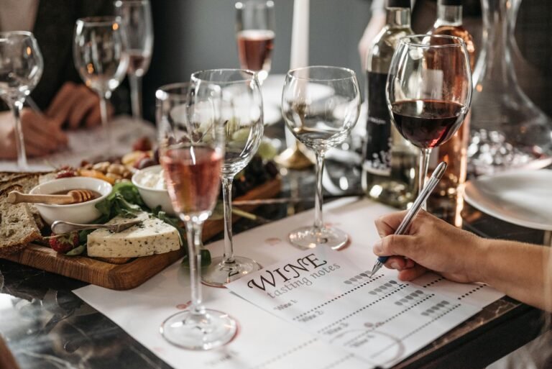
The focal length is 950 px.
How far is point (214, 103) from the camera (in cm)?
79.4
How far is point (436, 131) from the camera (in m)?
0.938
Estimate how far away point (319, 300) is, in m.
0.856
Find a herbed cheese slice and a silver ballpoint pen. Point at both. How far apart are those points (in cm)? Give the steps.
Herbed cheese slice: pixel (134, 239), depth: about 90.4 cm
Silver ballpoint pen: pixel (413, 210), depth: about 89.6 cm
Difference across the image: about 26.6 cm
Depth difference = 90.4 - 89.6 = 0.8 cm
Distance = sqrt(difference across the image^2 + depth difference^2) = sqrt(26.6^2 + 0.8^2) = 26.6 cm
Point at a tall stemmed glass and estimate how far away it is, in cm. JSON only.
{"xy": [192, 198], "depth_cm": 75.0}
